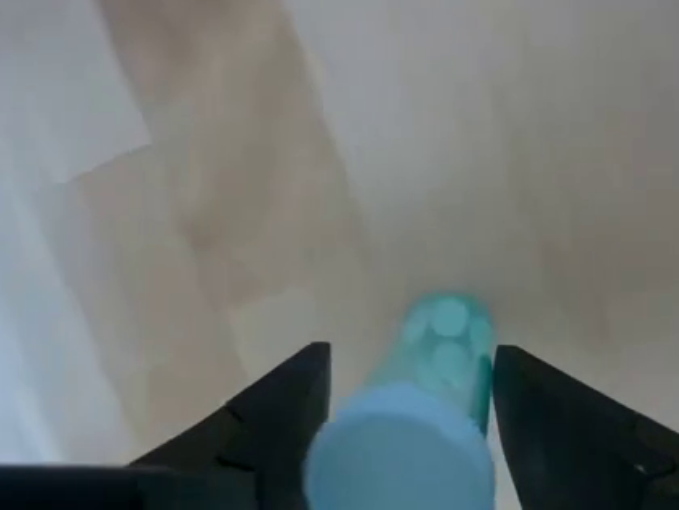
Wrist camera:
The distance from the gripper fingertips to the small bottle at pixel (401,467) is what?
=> About 38 mm from the small bottle at pixel (401,467).
